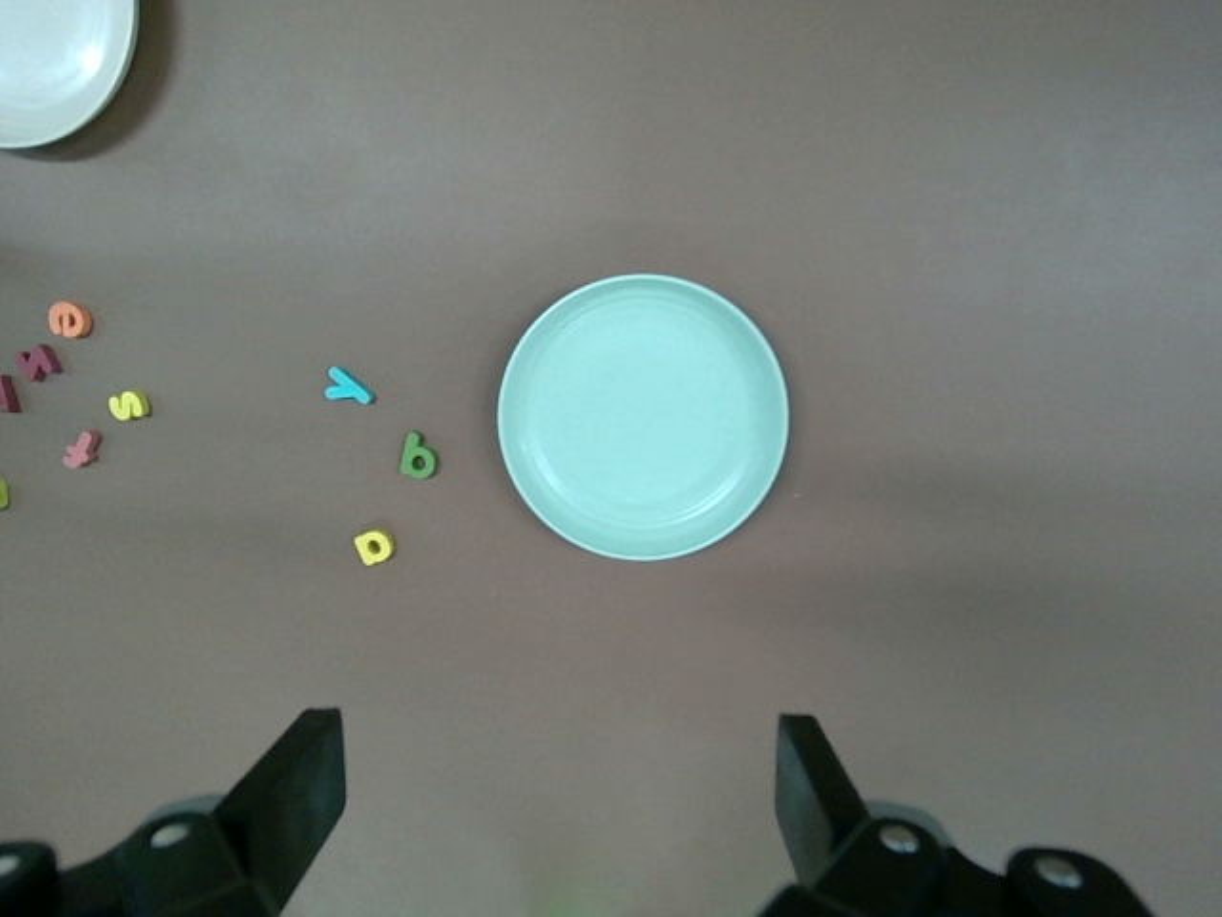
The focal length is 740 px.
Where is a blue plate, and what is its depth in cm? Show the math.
Pixel: (642, 415)
Edges: (499, 417), (787, 417)
Apparent span = 787 - 499 = 288 px
Physical span ≈ 19.7 cm
Depth = focal length × physical span / apparent span = 740 × 19.7 / 288 = 50.6 cm
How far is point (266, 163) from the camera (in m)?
0.51
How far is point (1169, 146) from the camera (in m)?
0.47
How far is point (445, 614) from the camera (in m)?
0.58
